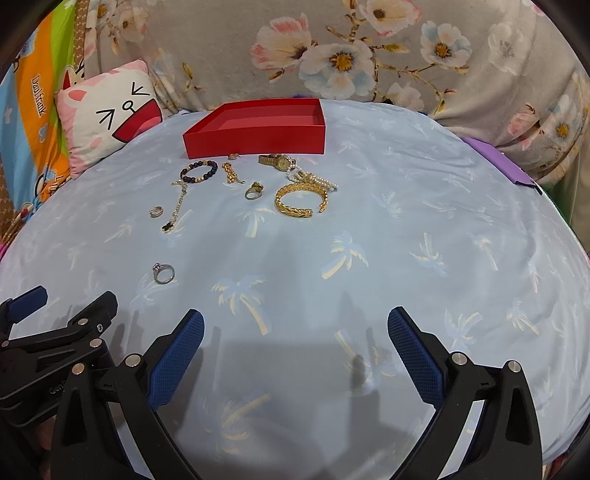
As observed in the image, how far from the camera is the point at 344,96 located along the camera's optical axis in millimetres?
581

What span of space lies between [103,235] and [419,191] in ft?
1.408

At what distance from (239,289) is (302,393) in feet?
0.297

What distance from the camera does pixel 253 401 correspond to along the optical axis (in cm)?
11.3

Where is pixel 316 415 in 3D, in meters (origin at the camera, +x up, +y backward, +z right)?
(-0.097, -0.107, 0.012)

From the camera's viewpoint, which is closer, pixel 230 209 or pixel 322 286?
pixel 322 286

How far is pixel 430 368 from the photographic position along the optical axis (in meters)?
0.064

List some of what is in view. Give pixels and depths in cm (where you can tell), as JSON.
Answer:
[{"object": "gold watch", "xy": [277, 161], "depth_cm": 30.7}, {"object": "silver stone ring", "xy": [163, 273]}, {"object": "empty red box", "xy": [258, 142], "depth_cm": 33.6}, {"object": "cat-face pillow", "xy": [111, 111]}, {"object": "dark bead bracelet", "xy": [199, 172]}, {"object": "clover pendant necklace", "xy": [167, 226]}]

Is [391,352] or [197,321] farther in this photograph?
[391,352]

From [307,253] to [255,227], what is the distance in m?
0.060

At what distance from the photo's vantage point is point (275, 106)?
1.595 feet

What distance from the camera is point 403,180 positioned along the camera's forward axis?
0.967ft

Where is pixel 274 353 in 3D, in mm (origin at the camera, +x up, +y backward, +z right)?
(-67, -136, -14)

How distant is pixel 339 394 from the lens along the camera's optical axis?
0.116 m

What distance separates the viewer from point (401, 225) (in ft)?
0.733

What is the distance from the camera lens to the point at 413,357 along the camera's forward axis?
7.9 centimetres

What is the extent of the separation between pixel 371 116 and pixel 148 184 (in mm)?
522

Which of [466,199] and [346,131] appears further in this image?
[346,131]
